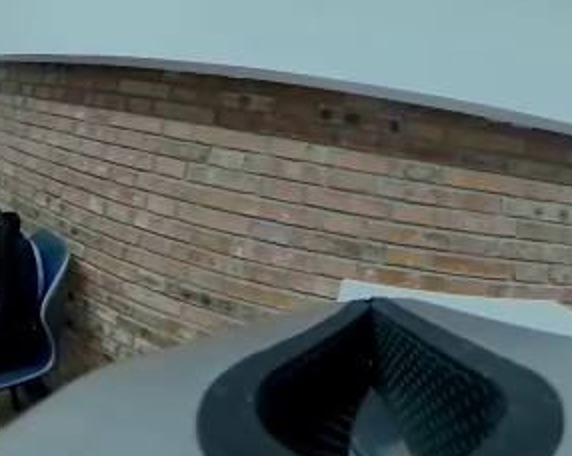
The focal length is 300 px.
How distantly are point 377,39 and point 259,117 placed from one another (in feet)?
1.332

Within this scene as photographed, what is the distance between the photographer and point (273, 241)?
0.875 metres

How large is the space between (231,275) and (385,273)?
43.9 centimetres

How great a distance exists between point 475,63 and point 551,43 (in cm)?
25.4

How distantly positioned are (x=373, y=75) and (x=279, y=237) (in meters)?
0.505

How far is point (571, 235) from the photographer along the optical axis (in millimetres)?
647

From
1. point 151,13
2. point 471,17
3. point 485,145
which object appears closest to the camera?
point 471,17

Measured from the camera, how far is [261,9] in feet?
2.280

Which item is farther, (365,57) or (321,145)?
(321,145)

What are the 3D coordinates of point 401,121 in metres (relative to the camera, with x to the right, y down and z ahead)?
(0.312, -0.291, 0.751)

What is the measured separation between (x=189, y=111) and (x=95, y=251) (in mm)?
594

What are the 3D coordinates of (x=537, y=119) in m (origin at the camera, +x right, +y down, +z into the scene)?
(0.622, -0.252, 0.552)

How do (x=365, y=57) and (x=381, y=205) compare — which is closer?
(x=365, y=57)

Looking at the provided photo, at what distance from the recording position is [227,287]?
3.033 feet

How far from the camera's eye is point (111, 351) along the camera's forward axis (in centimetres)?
107.2

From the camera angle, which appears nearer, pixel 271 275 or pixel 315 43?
pixel 315 43

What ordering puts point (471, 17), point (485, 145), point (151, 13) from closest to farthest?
point (471, 17)
point (485, 145)
point (151, 13)

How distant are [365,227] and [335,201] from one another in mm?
109

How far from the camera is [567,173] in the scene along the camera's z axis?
0.631 meters

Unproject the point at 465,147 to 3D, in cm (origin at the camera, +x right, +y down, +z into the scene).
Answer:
(48.8, -21.1, 71.0)

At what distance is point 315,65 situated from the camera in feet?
2.206

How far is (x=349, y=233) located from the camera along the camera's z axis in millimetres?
817

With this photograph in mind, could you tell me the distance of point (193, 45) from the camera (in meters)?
0.754
